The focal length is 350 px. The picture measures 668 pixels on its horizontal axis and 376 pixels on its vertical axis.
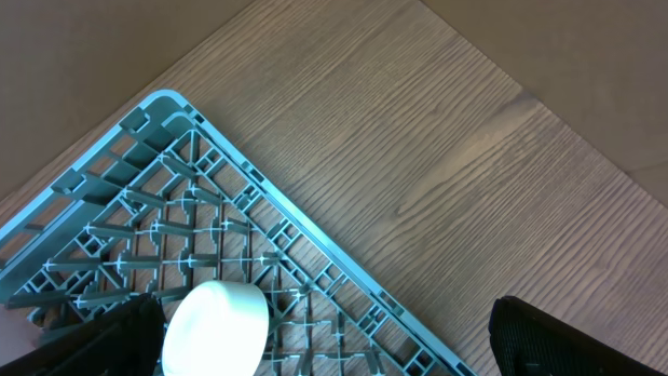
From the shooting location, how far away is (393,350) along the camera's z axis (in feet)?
1.347

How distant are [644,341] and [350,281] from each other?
355 mm

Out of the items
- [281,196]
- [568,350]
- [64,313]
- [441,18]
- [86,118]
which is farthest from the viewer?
[441,18]

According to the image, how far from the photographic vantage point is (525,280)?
1.430ft

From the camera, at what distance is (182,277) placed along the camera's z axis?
1.418ft

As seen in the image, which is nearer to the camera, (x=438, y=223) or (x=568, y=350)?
(x=568, y=350)

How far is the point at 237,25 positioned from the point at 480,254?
0.469 m

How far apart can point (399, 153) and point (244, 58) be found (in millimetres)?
263

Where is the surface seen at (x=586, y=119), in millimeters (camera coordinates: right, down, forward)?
(321, -87, 447)

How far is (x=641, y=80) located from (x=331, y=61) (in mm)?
356

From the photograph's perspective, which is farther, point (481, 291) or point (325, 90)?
point (325, 90)

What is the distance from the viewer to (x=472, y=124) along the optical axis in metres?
0.480

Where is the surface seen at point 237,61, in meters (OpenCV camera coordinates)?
(-0.140, -0.185, 0.504)

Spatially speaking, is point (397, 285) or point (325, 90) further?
point (325, 90)

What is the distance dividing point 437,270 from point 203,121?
0.329 meters

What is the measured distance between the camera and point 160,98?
38.2 cm

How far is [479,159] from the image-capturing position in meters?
0.469

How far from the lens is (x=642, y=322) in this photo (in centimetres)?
42.5

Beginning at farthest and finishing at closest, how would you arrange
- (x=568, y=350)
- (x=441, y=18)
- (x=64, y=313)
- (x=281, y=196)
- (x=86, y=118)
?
(x=441, y=18) > (x=86, y=118) > (x=64, y=313) > (x=281, y=196) > (x=568, y=350)

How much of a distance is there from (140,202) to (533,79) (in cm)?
53.5

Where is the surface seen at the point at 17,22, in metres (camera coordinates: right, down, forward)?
(-0.302, -0.159, 0.324)

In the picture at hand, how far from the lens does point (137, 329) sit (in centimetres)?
8.2

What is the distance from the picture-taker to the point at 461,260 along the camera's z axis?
44.1 centimetres
